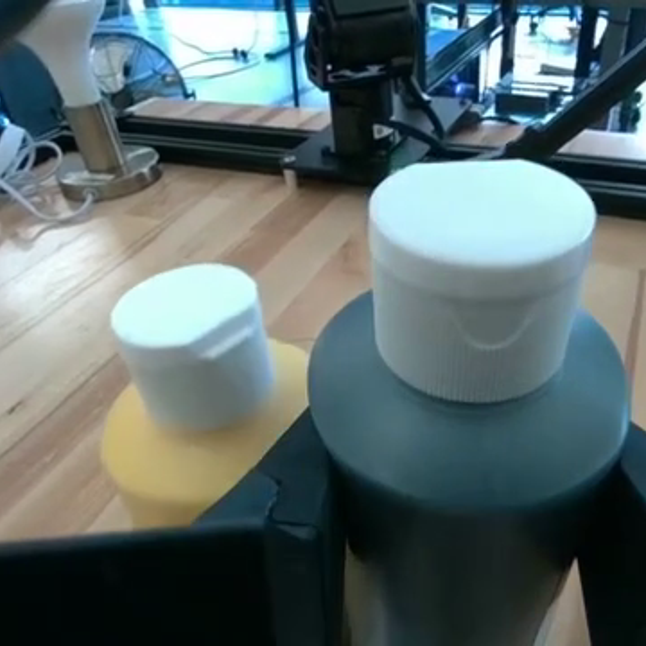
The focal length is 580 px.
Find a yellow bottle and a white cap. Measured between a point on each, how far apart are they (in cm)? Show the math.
Yellow bottle: pixel (185, 422), depth ≈ 11.3 cm
White cap: pixel (481, 270), depth ≈ 6.1 cm
Difference across the image ≈ 5.6 cm
Depth difference = 11.3 − 6.1 = 5.2 cm
Total distance = √(difference across the image² + depth difference²) = √(5.6² + 5.2²) = 7.6 cm
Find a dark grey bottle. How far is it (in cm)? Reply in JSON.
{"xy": [465, 431], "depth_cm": 7.2}
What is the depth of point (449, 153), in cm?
54.0
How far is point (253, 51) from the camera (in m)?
3.99
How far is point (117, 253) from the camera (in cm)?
47.1
